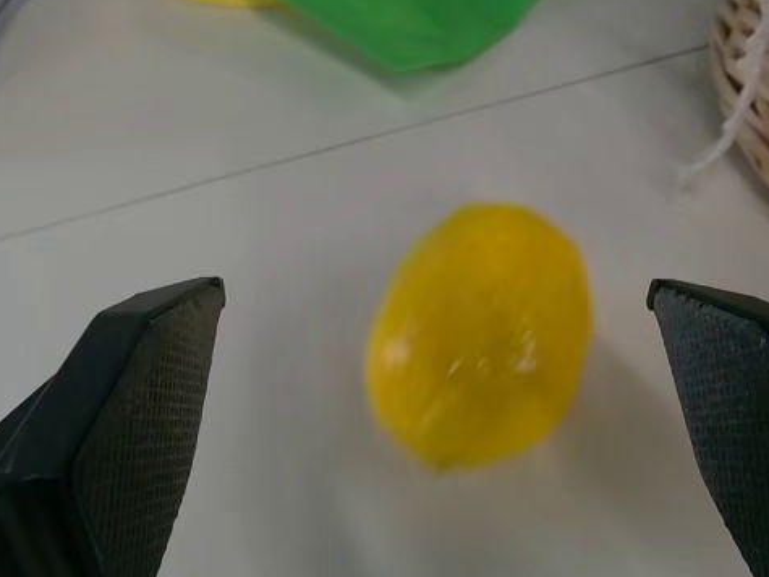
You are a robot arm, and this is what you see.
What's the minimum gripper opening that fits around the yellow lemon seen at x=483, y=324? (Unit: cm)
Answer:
5.2 centimeters
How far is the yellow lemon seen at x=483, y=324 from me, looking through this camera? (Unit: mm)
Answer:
149 millimeters
